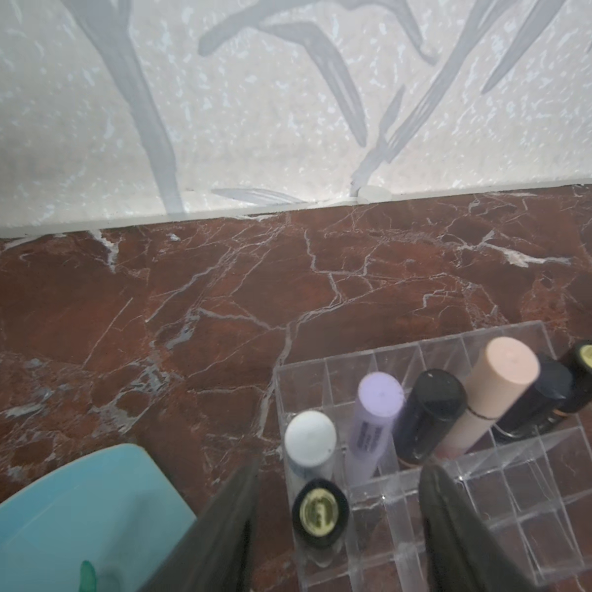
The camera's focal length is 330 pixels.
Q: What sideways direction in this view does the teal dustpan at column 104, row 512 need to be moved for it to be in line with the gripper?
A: Right.
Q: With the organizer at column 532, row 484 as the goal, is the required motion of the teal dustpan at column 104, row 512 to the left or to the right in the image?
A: Right.
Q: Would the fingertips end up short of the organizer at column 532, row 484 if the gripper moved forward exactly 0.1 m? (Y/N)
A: N.
